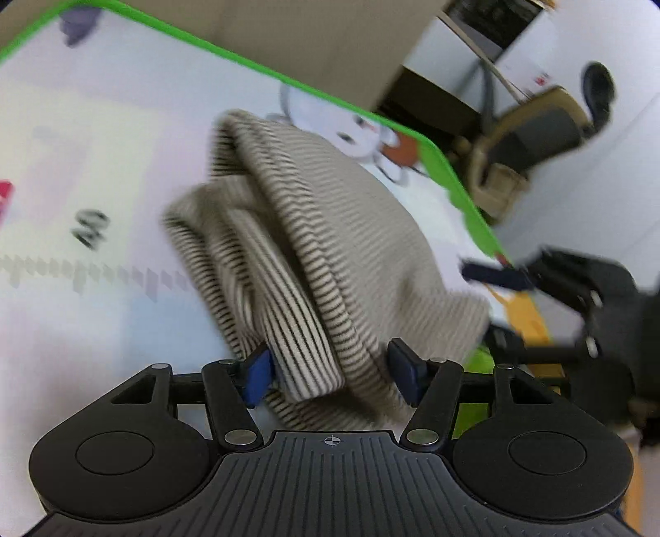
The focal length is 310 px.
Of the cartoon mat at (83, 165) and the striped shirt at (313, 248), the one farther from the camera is the cartoon mat.
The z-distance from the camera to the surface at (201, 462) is 5.3 centimetres.
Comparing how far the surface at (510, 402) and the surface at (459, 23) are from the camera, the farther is the surface at (459, 23).
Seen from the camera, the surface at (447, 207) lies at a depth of 46.0 centimetres.
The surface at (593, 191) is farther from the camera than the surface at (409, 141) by 45.8 centimetres.
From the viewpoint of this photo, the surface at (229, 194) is 13.8 centimetres away.
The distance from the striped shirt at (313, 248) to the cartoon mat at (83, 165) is 20.8 centimetres.
